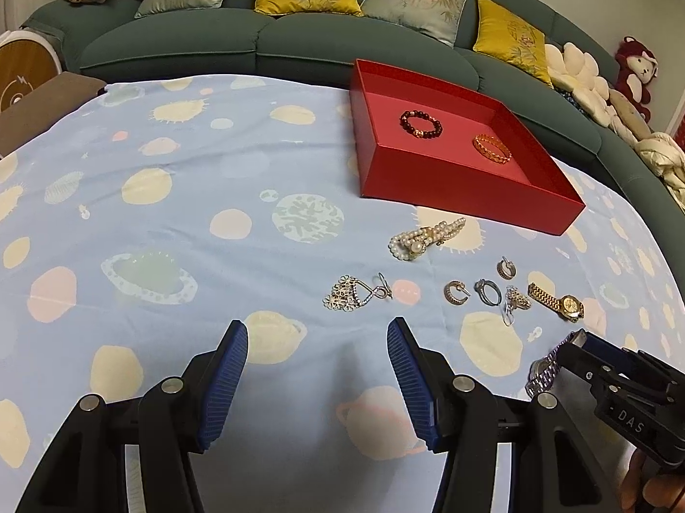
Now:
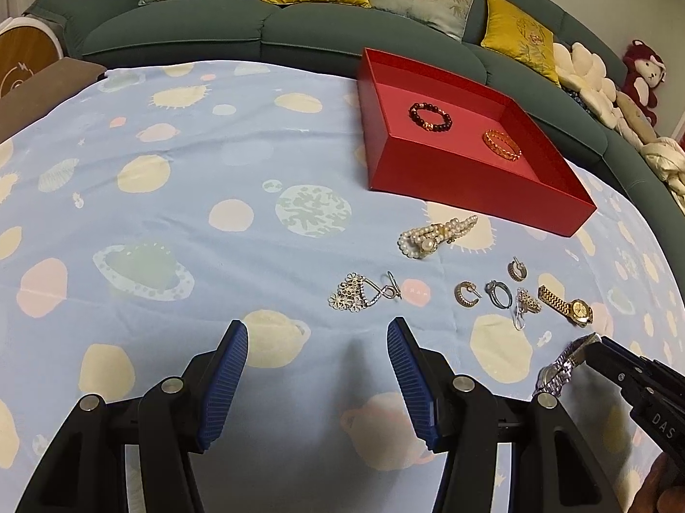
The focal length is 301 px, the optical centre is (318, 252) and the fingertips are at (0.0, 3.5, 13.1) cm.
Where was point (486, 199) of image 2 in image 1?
[476, 202]
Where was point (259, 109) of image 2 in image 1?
[256, 122]
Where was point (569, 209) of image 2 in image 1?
[559, 208]
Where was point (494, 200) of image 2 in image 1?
[483, 202]
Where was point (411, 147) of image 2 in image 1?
[400, 155]
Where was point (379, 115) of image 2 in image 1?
[368, 124]
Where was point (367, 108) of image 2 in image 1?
[358, 119]
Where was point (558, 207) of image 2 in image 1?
[548, 207]
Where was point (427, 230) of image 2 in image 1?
[416, 233]
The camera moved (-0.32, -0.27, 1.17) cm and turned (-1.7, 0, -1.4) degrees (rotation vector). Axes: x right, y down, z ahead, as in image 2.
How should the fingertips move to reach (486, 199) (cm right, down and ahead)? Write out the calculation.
Match in image 1: (476, 202)
Lens distortion: too large to triangulate
Depth by eye ≈ 21.5 cm
Right of the camera ≈ 13.7 cm
Down from the camera ≈ -4.2 cm
From the fingertips = (right, down, depth) - fingertips = (13.7, -4.2, 21.5) - (0.0, 3.5, 13.1) = (13.7, -7.7, 8.4) cm
Between the fingers? no
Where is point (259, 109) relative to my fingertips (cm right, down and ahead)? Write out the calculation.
Match in image 1: (256, 122)
Lens distortion: too large to triangulate
Depth by eye ≈ 27.2 cm
Right of the camera ≈ -5.9 cm
Down from the camera ≈ -14.2 cm
From the fingertips = (right, down, depth) - fingertips = (-5.9, -14.2, 27.2) - (0.0, 3.5, 13.1) = (-5.9, -17.7, 14.1) cm
Between the fingers? no
